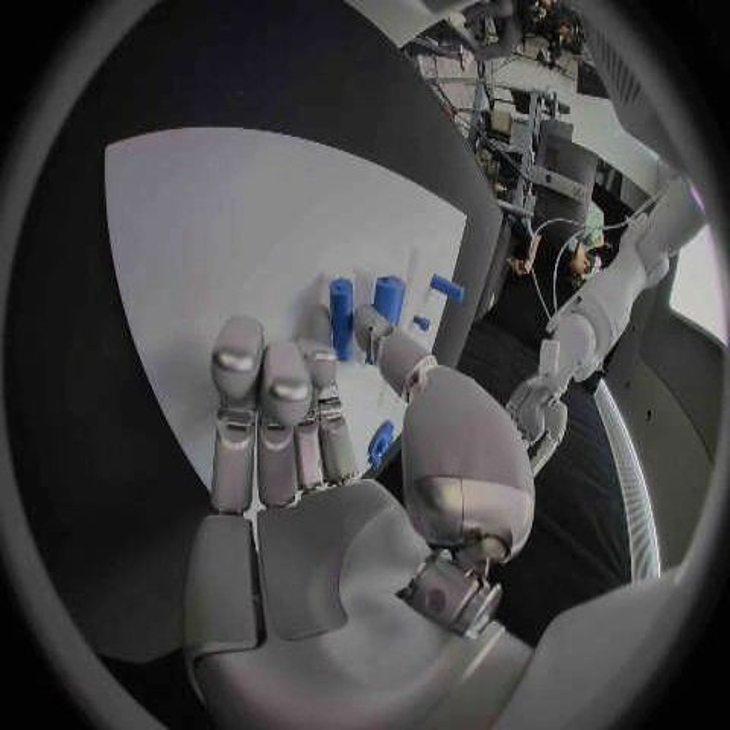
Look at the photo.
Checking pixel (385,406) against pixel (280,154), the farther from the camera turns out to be pixel (385,406).
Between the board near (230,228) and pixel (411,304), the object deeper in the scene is pixel (411,304).
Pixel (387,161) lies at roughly 13.6 centimeters from the camera.
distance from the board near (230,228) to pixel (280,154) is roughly 4.3 centimeters
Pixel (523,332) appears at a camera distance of 228.1 centimeters.
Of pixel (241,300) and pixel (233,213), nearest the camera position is pixel (233,213).
